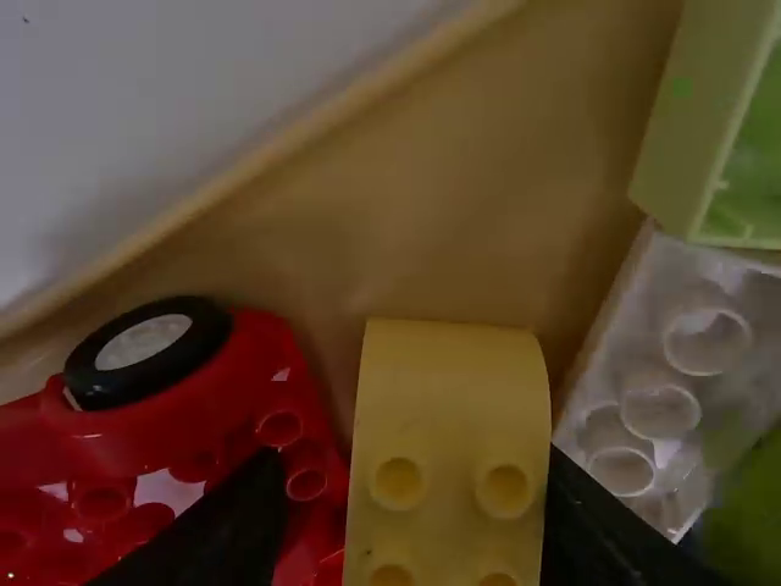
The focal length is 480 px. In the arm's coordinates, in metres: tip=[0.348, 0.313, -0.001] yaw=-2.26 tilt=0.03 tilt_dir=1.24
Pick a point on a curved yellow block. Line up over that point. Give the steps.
Curved yellow block: pixel (450, 380)
Spot straight below the gripper: (403, 470)
Error right in the picture: about 0.008 m
Error up in the picture: about 0.025 m
Picture right, in the arm's axes = (cos(yaw), sin(yaw)) = (cos(-2.26), sin(-2.26)) = (-0.636, -0.772)
Picture up, in the arm's axes = (-sin(yaw), cos(yaw)) = (0.772, -0.636)
Move = error right * picture right + error up * picture up = 0.008 * (-0.636, -0.772) + 0.025 * (0.772, -0.636) = (0.014, -0.022) m
New position = tip + move = (0.348, 0.313) + (0.014, -0.022) = (0.362, 0.291) m
Length of the move = sqrt(0.014^2 + (-0.022)^2) = 0.026 m
Already lined up (within 0.02 m)? 0.026 >= 0.02, so no
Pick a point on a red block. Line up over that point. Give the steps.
Red block: pixel (232, 391)
Spot straight below the gripper: (403, 470)
Error right in the picture: about -0.027 m
Error up in the picture: about 0.025 m
Picture right, in the arm's axes = (cos(yaw), sin(yaw)) = (cos(-2.26), sin(-2.26)) = (-0.636, -0.772)
Picture up, in the arm's axes = (-sin(yaw), cos(yaw)) = (0.772, -0.636)
Move = error right * picture right + error up * picture up = -0.027 * (-0.636, -0.772) + 0.025 * (0.772, -0.636) = (0.036, 0.005) m
New position = tip + move = (0.348, 0.313) + (0.036, 0.005) = (0.384, 0.318) m
Length of the move = sqrt(0.036^2 + 0.005^2) = 0.036 m
Already lined up (within 0.02 m)? 0.036 >= 0.02, so no
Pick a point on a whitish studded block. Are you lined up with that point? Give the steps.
Whitish studded block: pixel (660, 404)
Spot straight below the gripper: (403, 470)
Error right in the picture: about 0.051 m
Error up in the picture: about 0.011 m
Picture right, in the arm's axes = (cos(yaw), sin(yaw)) = (cos(-2.26), sin(-2.26)) = (-0.636, -0.772)
Picture up, in the arm's axes = (-sin(yaw), cos(yaw)) = (0.772, -0.636)
Move = error right * picture right + error up * picture up = 0.051 * (-0.636, -0.772) + 0.011 * (0.772, -0.636) = (-0.024, -0.046) m
New position = tip + move = (0.348, 0.313) + (-0.024, -0.046) = (0.324, 0.267) m
Length of the move = sqrt((-0.024)^2 + (-0.046)^2) = 0.052 m
Lined up (within 0.02 m)? 0.052 >= 0.02, so no
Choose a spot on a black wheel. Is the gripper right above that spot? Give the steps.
Black wheel: pixel (147, 352)
Spot straight below the gripper: (403, 470)
Error right in the picture: about -0.041 m
Error up in the picture: about 0.031 m
Picture right, in the arm's axes = (cos(yaw), sin(yaw)) = (cos(-2.26), sin(-2.26)) = (-0.636, -0.772)
Picture up, in the arm's axes = (-sin(yaw), cos(yaw)) = (0.772, -0.636)
Move = error right * picture right + error up * picture up = -0.041 * (-0.636, -0.772) + 0.031 * (0.772, -0.636) = (0.050, 0.012) m
New position = tip + move = (0.348, 0.313) + (0.050, 0.012) = (0.398, 0.325) m
Length of the move = sqrt(0.050^2 + 0.012^2) = 0.051 m
Lined up (within 0.02 m)? 0.051 >= 0.02, so no
